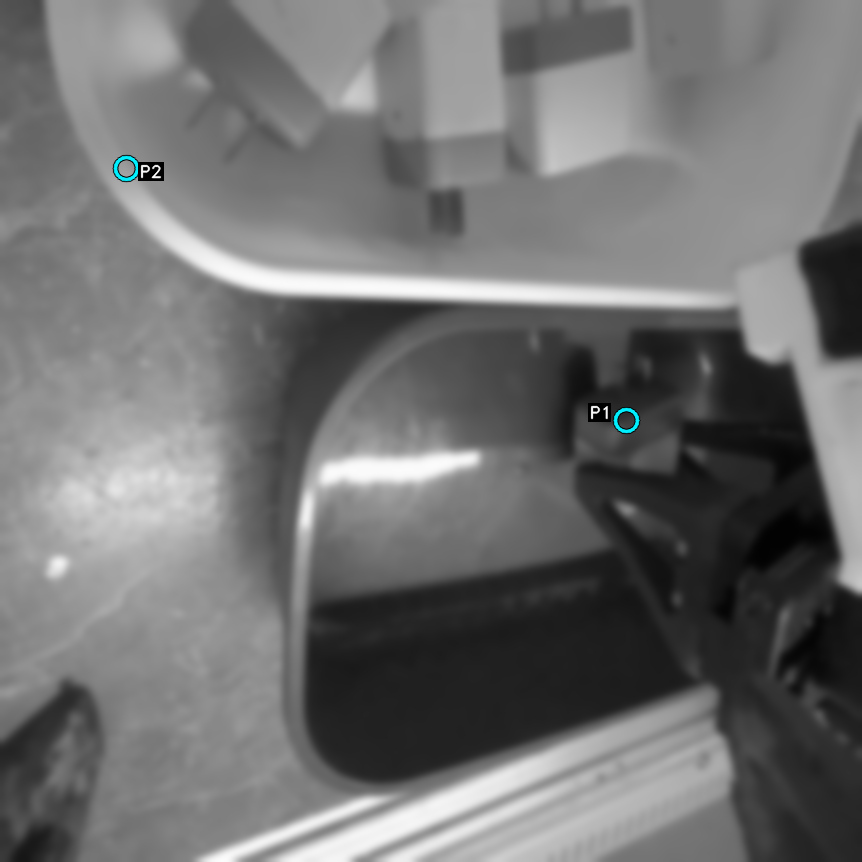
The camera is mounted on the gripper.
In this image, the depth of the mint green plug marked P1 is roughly 252 mm.
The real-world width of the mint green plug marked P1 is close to 45 mm.
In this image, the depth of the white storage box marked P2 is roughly 128 mm.
